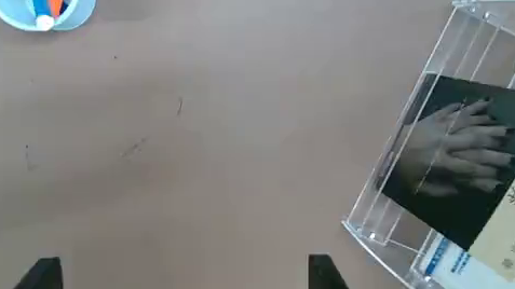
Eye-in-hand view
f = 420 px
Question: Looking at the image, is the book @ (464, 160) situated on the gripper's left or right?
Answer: right

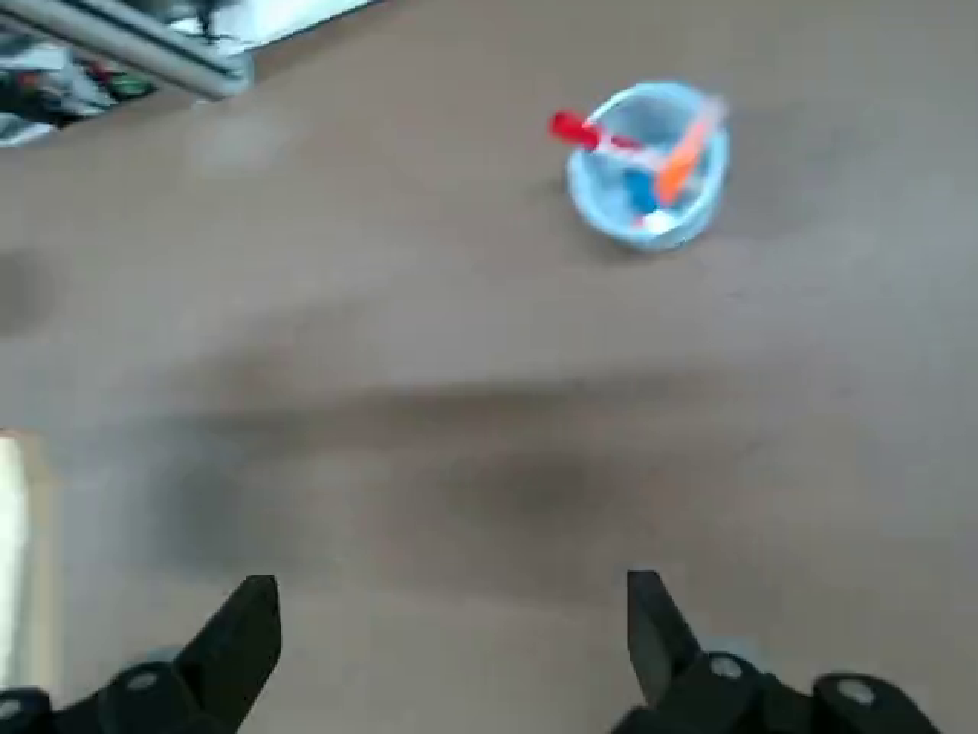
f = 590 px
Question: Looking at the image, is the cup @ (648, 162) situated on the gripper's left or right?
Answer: right

